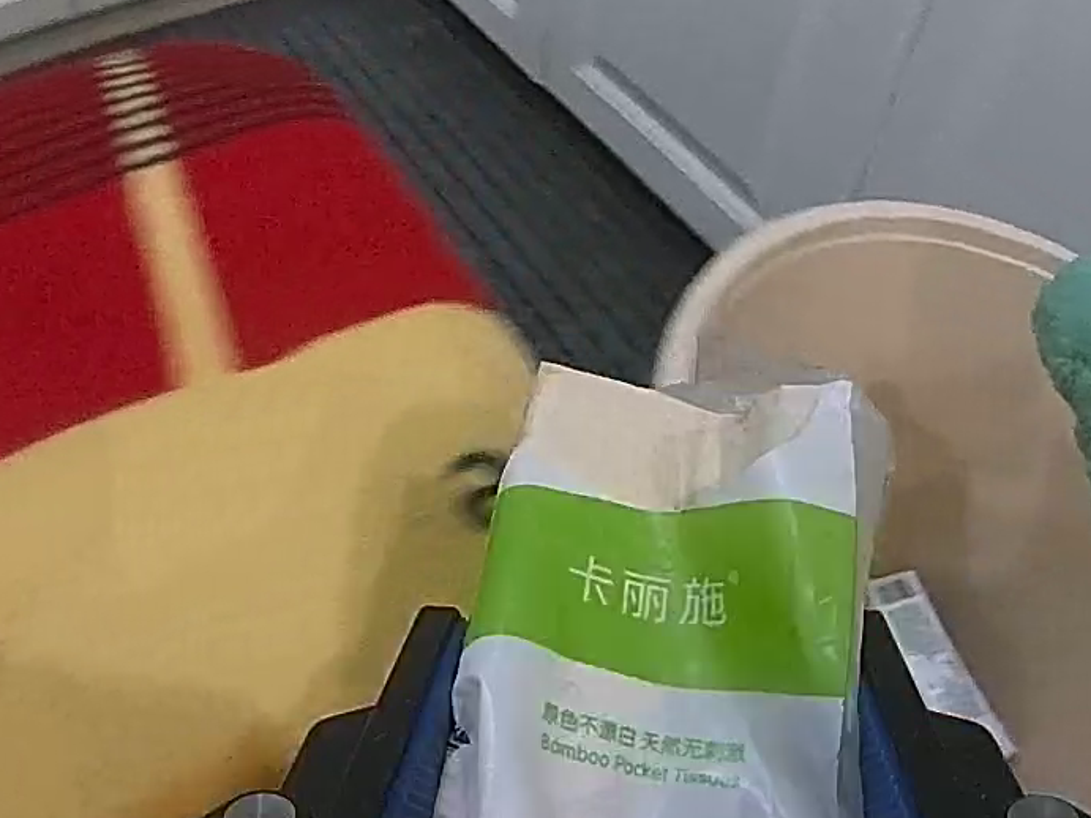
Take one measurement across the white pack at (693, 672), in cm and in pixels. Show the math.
Actual size ≈ 4.3 cm
Endpoints: (462, 664), (855, 678)
Size in the image = √((855 − 462)² + (678 − 664)²) = 393 px
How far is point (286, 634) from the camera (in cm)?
15.5
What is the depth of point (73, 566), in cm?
15.3
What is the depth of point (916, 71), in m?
0.662
